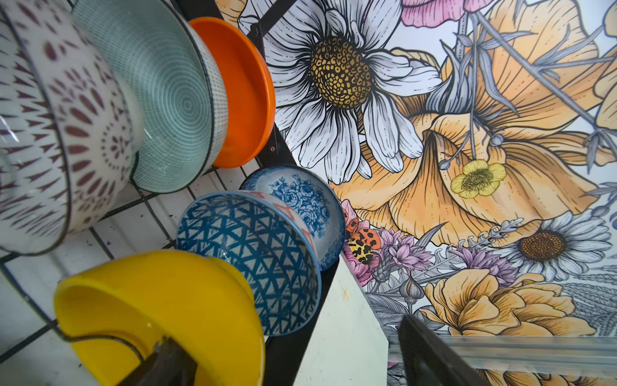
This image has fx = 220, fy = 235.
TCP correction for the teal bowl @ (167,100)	4.3 inches left; 3.1 inches up
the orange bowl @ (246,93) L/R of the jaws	Left
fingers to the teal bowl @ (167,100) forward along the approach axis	5.4 inches
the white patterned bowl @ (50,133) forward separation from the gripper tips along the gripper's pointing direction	0.3 inches
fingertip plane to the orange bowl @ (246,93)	6.7 inches
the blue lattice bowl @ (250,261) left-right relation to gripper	Left
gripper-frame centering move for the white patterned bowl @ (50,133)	3.0 inches left; 3.0 inches up
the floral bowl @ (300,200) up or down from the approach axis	Down
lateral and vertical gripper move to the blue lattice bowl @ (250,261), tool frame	1.9 inches left; 2.1 inches down
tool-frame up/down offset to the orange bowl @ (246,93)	3.3 inches up
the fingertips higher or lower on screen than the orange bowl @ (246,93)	Lower
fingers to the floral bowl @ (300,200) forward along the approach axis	6.7 inches
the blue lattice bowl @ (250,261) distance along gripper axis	4.0 inches
